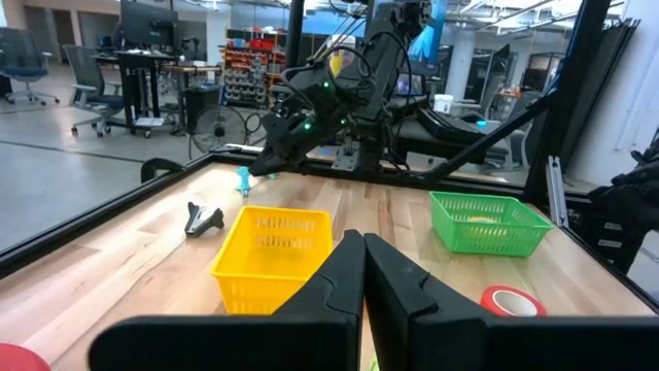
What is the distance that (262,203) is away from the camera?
60.4cm

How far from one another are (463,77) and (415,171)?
3.10 m

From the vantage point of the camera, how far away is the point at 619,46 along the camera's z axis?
3071 millimetres

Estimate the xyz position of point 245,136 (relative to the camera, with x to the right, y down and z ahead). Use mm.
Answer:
(-850, -509, 3265)

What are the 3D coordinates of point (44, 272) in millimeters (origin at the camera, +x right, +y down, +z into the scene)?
(-333, 97, 382)

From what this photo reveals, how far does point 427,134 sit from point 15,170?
294.3 centimetres

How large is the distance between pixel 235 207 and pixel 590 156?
3.77m

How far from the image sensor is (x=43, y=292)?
0.36m

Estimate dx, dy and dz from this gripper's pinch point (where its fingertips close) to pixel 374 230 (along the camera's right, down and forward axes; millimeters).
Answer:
(59, 50, 440)

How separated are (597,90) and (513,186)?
3.36 m

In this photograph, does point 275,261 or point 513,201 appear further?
point 513,201

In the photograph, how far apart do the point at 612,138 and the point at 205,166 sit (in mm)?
3651

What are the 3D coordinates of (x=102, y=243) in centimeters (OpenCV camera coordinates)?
(-30.8, 7.4, 44.2)

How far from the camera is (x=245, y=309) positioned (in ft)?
1.11

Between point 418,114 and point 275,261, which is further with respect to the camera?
point 418,114

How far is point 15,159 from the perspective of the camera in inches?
101.58

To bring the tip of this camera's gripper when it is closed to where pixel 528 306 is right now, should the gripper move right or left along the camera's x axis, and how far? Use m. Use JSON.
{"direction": "right", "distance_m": 0.205}

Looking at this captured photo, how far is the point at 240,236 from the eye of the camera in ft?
1.35

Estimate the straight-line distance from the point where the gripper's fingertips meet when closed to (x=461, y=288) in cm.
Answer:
36.6

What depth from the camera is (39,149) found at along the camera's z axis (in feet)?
9.28

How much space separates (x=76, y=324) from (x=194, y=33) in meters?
4.01

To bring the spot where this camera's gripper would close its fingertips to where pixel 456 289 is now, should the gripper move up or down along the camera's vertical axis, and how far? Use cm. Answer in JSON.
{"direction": "down", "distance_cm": 10.8}

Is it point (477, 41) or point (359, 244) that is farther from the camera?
point (477, 41)

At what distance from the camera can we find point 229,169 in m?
0.76

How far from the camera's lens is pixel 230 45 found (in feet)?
11.39

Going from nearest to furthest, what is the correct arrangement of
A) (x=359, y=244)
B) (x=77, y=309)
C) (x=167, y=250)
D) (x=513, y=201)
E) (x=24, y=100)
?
1. (x=359, y=244)
2. (x=77, y=309)
3. (x=167, y=250)
4. (x=513, y=201)
5. (x=24, y=100)

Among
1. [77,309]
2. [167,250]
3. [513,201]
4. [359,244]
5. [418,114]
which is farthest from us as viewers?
[418,114]
